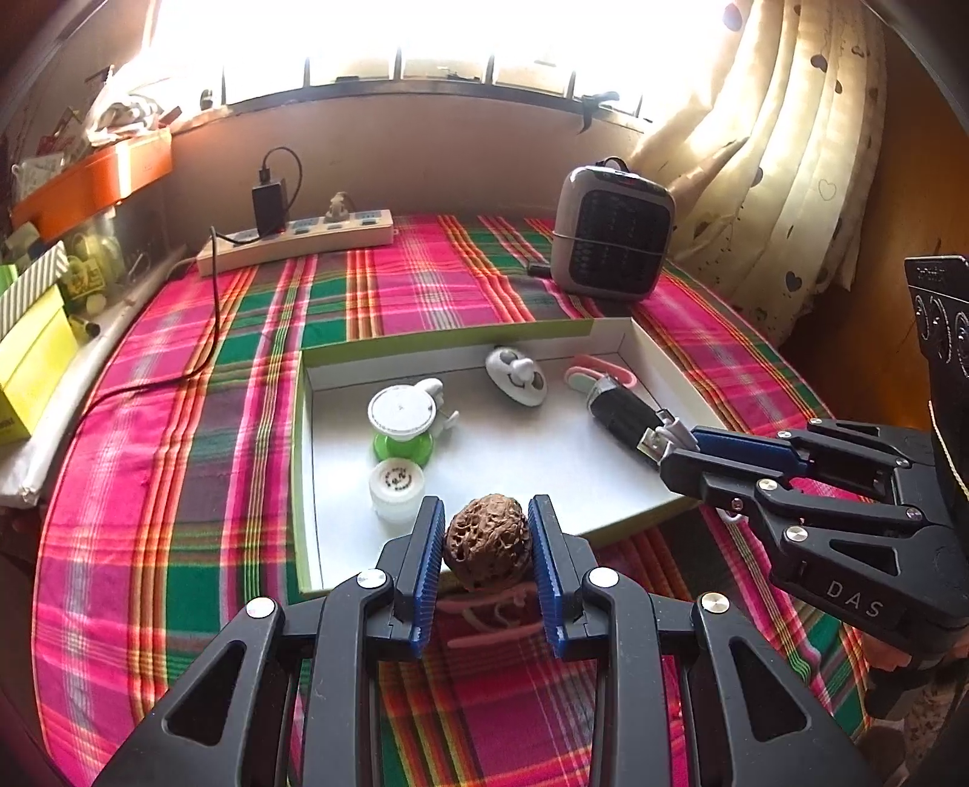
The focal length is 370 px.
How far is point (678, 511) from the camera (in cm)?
18.1
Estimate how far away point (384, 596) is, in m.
0.074
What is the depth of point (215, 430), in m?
0.197
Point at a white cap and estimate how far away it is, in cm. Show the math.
Position in the image: (397, 485)
Opposite edges: (395, 523), (397, 458)
Apparent size = sqrt((397 - 395)**2 + (523 - 458)**2) = 65 px
True size ~ 3.1 cm
Distance = focal length * true size / apparent size = 370 * 3.1 / 65 = 17.6 cm
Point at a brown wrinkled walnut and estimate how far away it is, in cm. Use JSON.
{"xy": [487, 539], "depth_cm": 9.9}
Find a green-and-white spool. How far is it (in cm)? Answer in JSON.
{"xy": [400, 424], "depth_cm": 17.6}
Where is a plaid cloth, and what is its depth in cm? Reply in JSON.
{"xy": [170, 461], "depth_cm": 17.4}
